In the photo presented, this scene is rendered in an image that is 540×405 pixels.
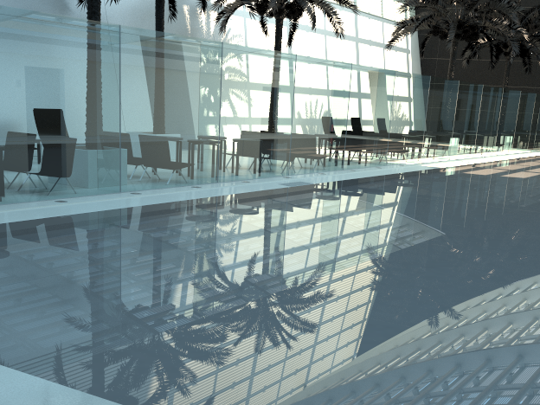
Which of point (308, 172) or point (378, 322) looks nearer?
point (378, 322)

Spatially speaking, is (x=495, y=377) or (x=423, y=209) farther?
(x=423, y=209)

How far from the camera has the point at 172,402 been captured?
13.8 ft

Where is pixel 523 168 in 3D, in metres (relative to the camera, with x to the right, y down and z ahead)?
(8.48, -1.09, 25.82)

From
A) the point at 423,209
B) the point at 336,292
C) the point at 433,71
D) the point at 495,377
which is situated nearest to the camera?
the point at 495,377

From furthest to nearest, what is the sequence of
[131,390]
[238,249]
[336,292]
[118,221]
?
[118,221]
[238,249]
[336,292]
[131,390]

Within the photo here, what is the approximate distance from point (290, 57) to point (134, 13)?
24.3ft

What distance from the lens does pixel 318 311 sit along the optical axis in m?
6.35

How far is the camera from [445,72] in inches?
1637

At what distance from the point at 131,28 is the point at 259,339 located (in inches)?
339

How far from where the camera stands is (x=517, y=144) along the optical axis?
3543 cm

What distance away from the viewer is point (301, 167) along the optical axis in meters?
18.3

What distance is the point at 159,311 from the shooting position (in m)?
6.10

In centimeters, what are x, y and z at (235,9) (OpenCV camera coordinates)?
(-108, -598, 2526)

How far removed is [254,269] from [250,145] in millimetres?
8654

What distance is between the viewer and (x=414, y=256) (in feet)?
29.8

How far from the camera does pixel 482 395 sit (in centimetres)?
459

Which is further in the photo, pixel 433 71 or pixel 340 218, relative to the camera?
pixel 433 71

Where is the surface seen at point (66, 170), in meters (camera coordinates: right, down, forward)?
(-3.15, -0.48, 11.93)

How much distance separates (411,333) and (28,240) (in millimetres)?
4866

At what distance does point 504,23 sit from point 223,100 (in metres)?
17.4

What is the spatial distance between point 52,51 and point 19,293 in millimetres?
6007

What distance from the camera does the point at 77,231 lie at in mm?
9454
